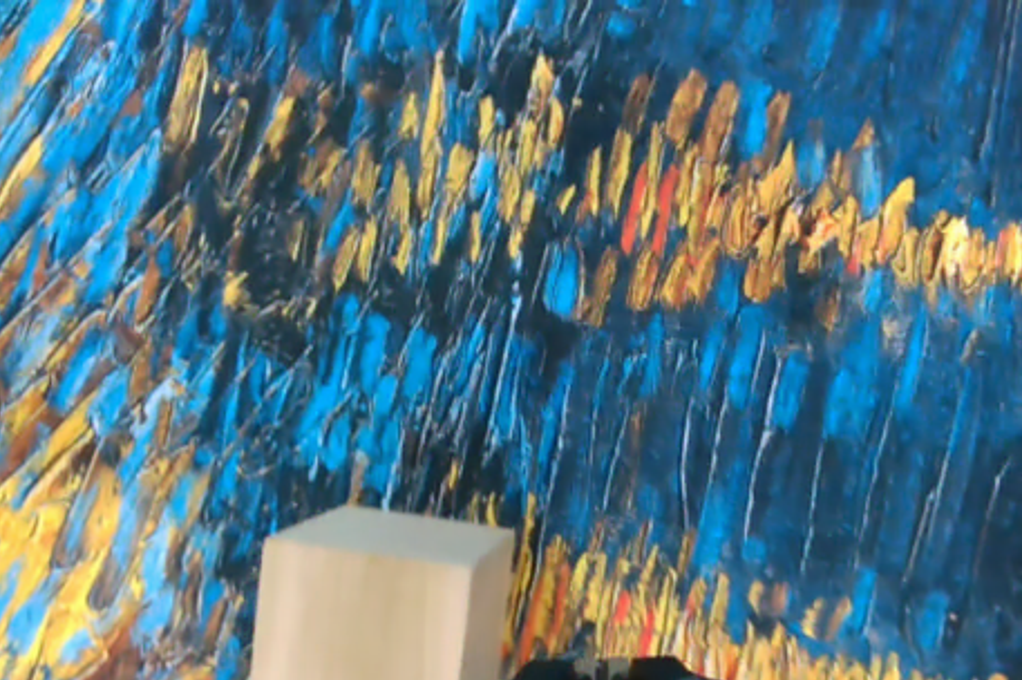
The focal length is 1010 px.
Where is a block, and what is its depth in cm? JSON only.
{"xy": [385, 582], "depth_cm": 27.5}
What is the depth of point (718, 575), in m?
0.324
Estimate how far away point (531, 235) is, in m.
0.324
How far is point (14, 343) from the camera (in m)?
0.347
